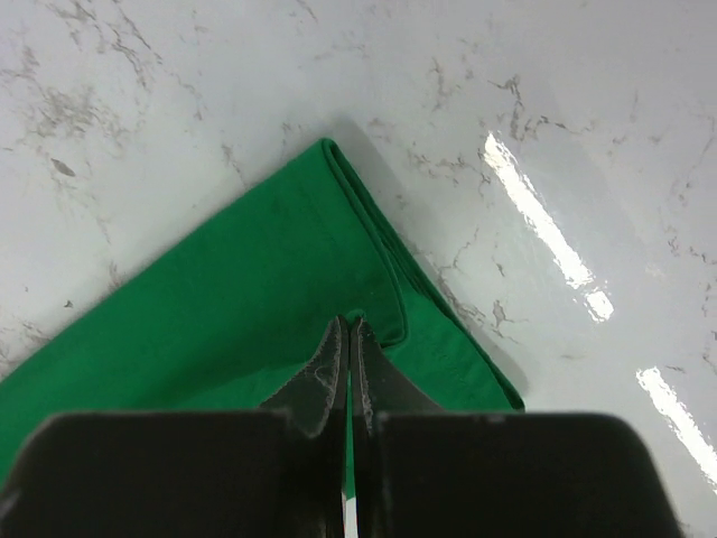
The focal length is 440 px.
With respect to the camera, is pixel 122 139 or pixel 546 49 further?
pixel 122 139

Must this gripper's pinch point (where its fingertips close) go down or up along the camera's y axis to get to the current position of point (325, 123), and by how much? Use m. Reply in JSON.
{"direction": "up", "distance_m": 0.083}

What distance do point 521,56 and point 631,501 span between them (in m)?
0.171

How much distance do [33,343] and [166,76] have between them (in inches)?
7.53

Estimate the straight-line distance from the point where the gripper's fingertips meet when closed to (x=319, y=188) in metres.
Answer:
0.073

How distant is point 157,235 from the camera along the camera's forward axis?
22.3cm

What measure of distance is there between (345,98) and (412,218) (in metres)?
0.058

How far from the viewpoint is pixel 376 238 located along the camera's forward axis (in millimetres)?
193

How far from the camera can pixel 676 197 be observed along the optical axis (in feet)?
0.561

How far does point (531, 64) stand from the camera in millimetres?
164

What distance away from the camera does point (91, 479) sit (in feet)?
0.101

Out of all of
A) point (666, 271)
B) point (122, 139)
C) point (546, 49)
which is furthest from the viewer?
point (122, 139)

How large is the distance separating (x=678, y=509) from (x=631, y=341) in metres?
0.104

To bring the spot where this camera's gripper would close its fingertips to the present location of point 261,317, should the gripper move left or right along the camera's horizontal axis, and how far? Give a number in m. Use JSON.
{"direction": "left", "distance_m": 0.045}

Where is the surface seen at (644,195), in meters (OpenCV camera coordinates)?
(0.115, -0.030, 0.173)

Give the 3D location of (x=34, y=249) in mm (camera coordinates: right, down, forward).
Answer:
(-179, -12, 241)

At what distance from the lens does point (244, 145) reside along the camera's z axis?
197mm

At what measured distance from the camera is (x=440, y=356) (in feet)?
0.688

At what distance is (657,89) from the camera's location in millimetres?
159

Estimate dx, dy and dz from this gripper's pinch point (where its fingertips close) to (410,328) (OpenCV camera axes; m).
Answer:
(0.027, 0.007, 0.058)

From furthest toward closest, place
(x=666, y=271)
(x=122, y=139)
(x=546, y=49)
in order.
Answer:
(x=122, y=139)
(x=666, y=271)
(x=546, y=49)

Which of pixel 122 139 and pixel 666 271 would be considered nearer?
pixel 666 271

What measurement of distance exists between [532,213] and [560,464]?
16.8 cm

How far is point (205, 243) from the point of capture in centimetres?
21.5

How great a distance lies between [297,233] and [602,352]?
15.1 centimetres

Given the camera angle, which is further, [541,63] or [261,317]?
[261,317]

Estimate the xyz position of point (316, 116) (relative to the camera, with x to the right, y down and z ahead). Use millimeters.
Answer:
(-17, -66, 186)
